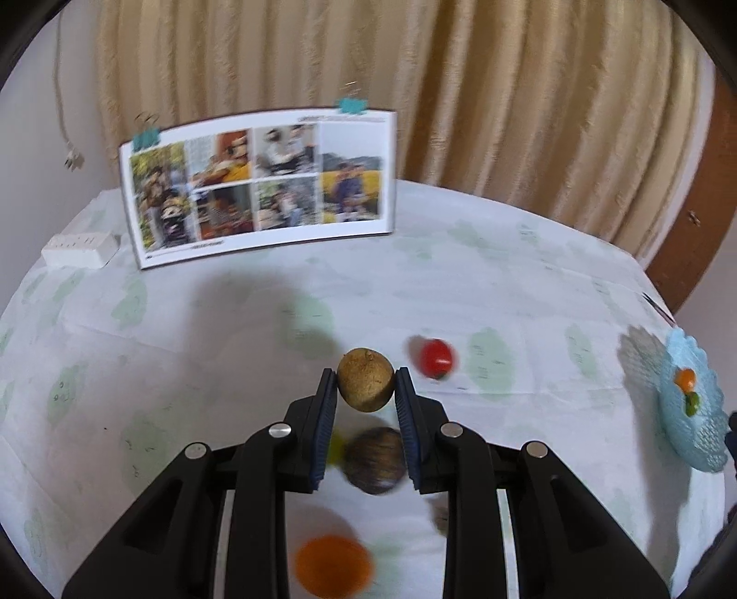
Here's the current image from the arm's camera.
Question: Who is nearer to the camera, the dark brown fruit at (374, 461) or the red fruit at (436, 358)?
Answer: The dark brown fruit

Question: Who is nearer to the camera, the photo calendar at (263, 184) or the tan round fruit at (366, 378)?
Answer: The tan round fruit

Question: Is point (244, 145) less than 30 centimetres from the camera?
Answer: Yes

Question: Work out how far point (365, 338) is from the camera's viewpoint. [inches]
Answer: 8.6 inches

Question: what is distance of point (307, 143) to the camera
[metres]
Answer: 0.242 metres

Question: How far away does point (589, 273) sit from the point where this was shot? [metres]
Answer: 0.335 metres

